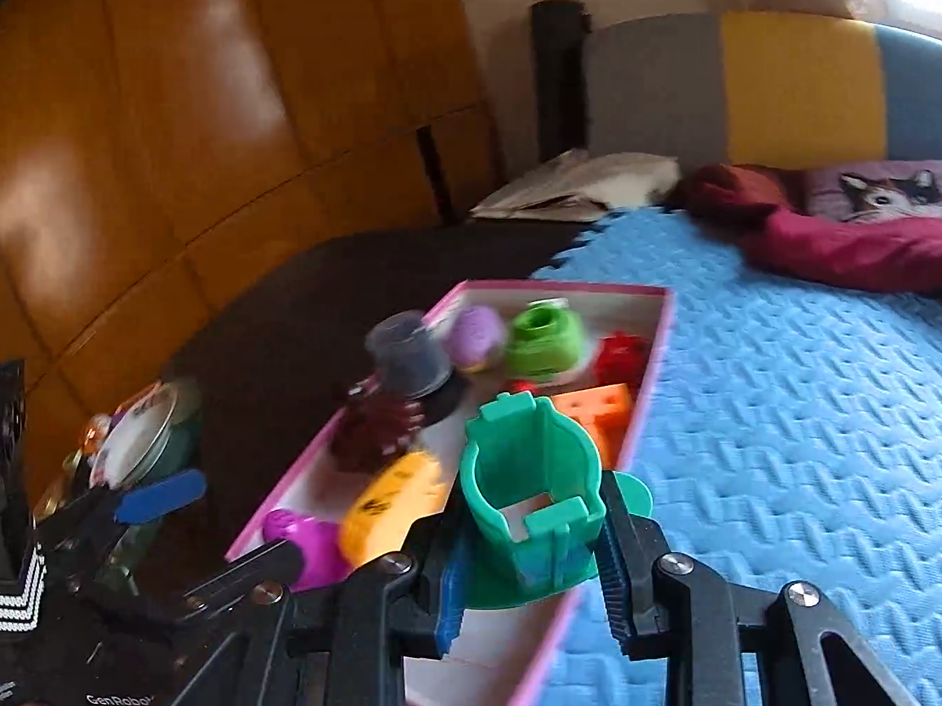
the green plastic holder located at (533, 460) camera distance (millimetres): 111
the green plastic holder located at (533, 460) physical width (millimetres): 28
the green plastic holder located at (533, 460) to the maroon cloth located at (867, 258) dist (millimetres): 376
